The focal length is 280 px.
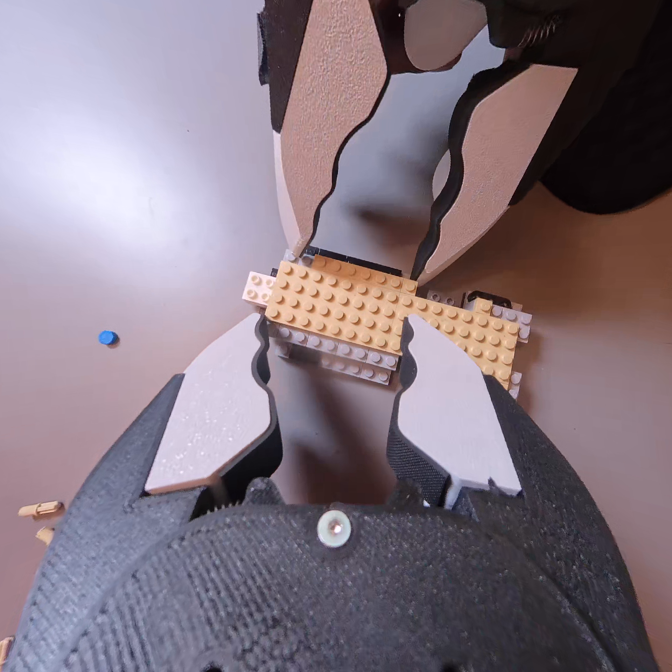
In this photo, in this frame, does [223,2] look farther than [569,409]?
Yes

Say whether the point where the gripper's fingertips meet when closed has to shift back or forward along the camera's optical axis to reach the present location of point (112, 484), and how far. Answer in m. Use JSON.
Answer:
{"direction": "back", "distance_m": 0.084}

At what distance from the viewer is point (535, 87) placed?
0.087 m

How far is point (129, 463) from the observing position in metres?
0.064

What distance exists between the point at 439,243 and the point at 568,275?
0.107 meters

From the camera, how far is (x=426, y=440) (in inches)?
2.74

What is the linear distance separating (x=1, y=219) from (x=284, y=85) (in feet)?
0.636

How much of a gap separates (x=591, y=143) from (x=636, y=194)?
42 mm

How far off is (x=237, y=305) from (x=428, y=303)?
0.107 m

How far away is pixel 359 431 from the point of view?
0.157m

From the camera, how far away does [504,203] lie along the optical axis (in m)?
0.112

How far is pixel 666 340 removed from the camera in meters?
0.169

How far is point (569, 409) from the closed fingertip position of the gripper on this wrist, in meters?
0.145

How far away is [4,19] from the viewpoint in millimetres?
181

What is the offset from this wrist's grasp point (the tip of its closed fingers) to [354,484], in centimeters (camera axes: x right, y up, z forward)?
(1.0, -9.0, 0.9)

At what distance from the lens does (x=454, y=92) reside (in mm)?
186

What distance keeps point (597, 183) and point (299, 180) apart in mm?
181

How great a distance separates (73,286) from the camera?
0.529ft

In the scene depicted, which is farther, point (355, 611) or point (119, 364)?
point (119, 364)

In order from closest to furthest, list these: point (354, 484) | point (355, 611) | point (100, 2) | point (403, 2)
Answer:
point (355, 611) → point (403, 2) → point (354, 484) → point (100, 2)

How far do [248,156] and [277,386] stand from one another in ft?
0.469

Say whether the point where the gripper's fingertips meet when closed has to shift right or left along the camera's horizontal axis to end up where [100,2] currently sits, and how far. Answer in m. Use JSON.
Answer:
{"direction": "left", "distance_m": 0.154}

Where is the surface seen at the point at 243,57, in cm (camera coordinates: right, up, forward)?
(-6.1, 18.2, 18.4)

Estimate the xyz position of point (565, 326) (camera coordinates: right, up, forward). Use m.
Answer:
(0.137, 0.006, 0.169)

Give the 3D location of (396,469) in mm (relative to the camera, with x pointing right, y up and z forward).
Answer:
(16, -36, 76)

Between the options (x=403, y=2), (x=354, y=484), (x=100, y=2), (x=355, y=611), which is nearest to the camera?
(x=355, y=611)

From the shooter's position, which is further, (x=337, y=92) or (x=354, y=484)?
(x=354, y=484)
